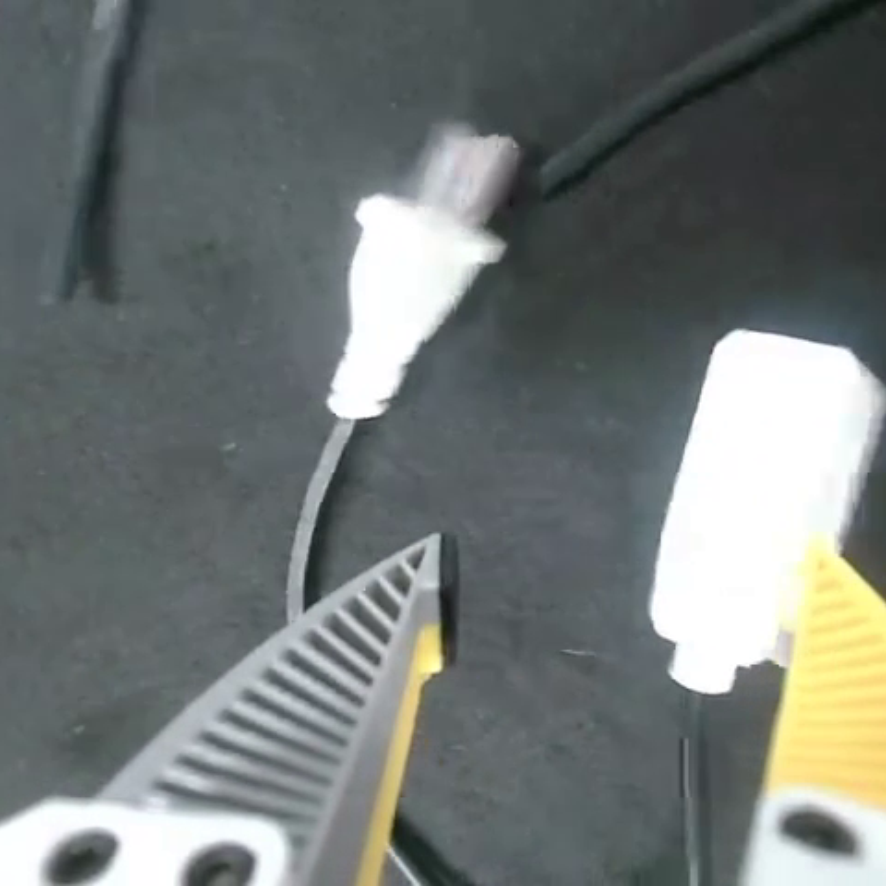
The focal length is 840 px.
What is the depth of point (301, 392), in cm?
16.1
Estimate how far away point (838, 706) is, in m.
0.092
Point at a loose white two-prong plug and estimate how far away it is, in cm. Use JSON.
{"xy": [407, 298], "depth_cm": 14.6}
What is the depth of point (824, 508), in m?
0.138
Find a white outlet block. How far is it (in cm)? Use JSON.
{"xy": [763, 488], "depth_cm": 13.5}
